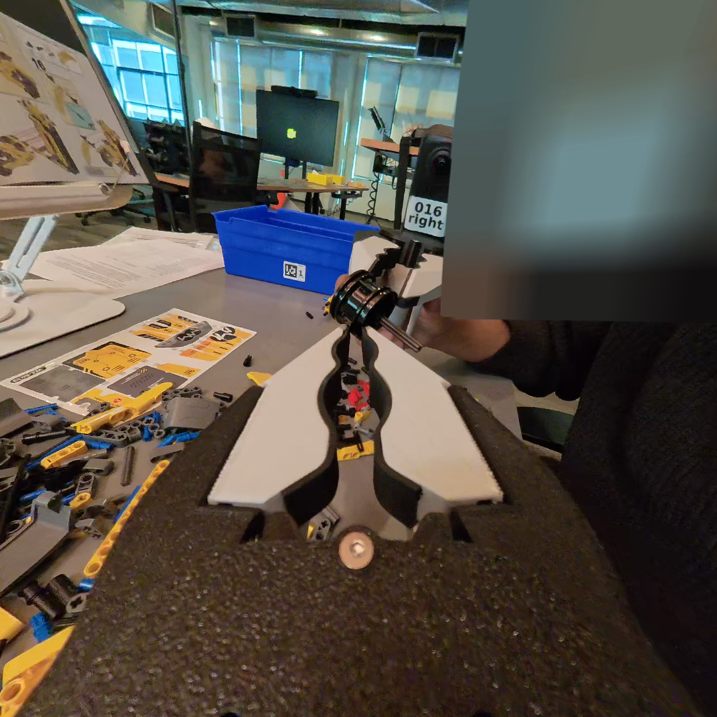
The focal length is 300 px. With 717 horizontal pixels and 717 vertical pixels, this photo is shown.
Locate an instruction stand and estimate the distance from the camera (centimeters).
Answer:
[50,116], 28.4 centimeters

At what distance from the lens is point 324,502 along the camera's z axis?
7.6cm

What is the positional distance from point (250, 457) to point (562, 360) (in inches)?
15.93

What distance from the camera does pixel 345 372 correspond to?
34.8 cm

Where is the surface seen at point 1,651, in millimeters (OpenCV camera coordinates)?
(-156, 128, 131)

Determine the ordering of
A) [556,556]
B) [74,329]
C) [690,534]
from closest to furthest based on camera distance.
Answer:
[556,556] → [690,534] → [74,329]

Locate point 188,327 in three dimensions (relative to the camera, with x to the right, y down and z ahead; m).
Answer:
(-0.216, -0.040, 0.382)

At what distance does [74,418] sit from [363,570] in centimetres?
29.5

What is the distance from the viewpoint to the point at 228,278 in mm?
545

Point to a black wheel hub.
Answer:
(362, 302)

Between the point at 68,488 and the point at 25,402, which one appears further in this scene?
the point at 25,402

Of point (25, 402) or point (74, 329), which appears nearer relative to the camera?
point (25, 402)

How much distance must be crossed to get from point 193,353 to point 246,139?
2087 mm

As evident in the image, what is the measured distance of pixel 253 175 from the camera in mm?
2020

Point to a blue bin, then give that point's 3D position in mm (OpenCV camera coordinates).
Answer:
[287,244], at (-120, -193, 510)

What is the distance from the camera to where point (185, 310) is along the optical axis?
418 mm

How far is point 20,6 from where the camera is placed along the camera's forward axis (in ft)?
0.909

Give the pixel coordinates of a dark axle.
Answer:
[401, 335]

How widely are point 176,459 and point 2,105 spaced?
386 millimetres

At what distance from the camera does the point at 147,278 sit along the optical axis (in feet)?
1.593

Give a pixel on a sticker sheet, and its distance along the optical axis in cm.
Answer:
[128, 361], 30.8 cm

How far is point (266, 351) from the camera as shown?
0.365 m
